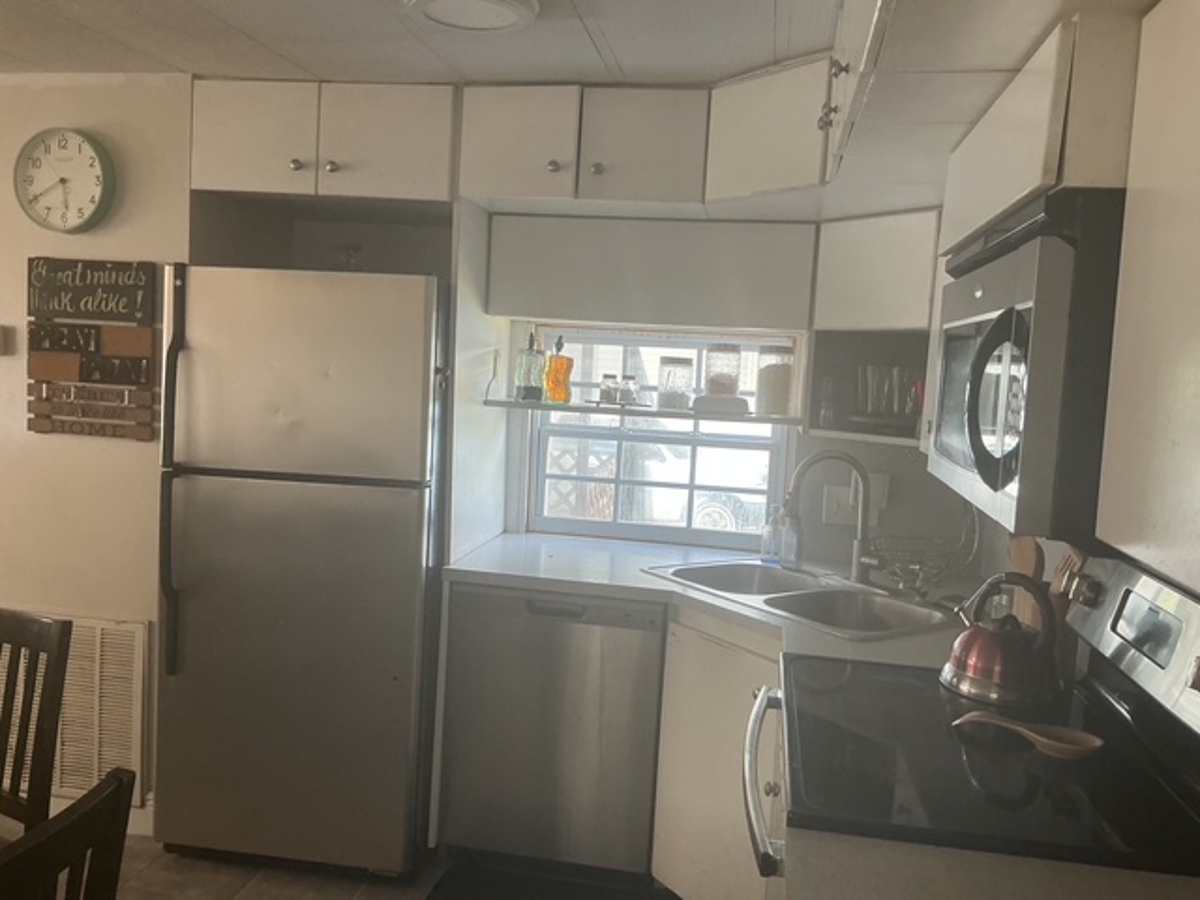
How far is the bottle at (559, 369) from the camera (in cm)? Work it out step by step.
Edge pixels: (561, 335), (555, 403)
Real span ≈ 21.1 cm
Span in the image = √((561 − 555)² + (403 − 335)²) = 68 px
Focal length ≈ 1000 px
Distance from the camera = focal length × real span / span in the image = 1000 × 21.1 / 68 = 310.3 cm
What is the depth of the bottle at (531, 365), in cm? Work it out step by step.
Edge pixels: (532, 331), (528, 400)
Real span ≈ 21.6 cm
Span in the image = √((532 − 528)² + (400 − 331)²) = 69 px
Distance from the camera = focal length × real span / span in the image = 1000 × 21.6 / 69 = 313.0 cm
